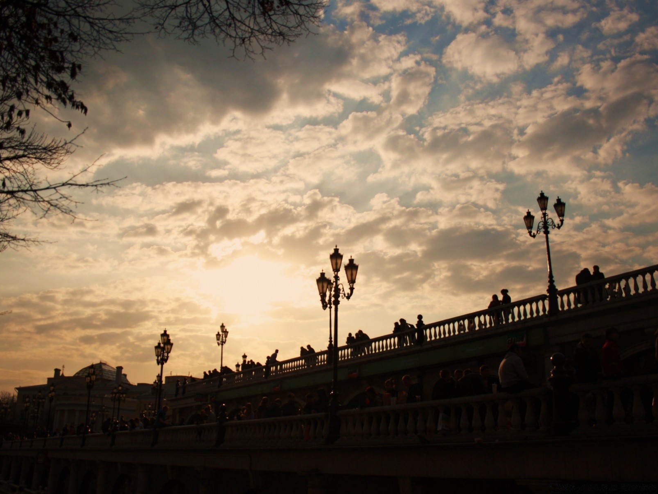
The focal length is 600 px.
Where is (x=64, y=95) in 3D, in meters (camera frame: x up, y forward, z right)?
(2.33, 9.20, -4.08)

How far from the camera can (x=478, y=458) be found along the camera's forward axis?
10682mm

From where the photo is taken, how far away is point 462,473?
1093 centimetres

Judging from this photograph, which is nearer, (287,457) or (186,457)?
(287,457)

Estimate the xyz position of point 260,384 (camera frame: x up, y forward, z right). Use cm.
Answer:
(-816, 3570, -407)

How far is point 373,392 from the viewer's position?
14506 mm

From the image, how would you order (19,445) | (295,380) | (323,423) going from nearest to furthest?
(323,423)
(295,380)
(19,445)

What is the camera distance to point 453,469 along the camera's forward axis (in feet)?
36.4

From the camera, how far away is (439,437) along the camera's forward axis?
1125cm

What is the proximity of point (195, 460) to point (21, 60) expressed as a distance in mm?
17149

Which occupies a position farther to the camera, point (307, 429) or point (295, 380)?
point (295, 380)

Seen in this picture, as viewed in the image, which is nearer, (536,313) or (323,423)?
(323,423)

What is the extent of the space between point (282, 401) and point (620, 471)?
26.3m

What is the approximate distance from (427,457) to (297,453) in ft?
16.6

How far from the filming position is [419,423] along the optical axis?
11.8 m

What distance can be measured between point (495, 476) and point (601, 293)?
10.6 meters

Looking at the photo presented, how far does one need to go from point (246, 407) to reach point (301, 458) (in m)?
5.43

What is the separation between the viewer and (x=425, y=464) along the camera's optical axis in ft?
38.3

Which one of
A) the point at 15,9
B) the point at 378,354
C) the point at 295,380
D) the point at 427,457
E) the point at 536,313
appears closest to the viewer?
the point at 15,9

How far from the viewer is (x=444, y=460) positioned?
1129 cm

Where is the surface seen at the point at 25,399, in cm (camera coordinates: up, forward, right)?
(-1647, 6462, -3294)

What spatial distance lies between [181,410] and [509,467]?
137 ft

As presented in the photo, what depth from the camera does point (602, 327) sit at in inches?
721
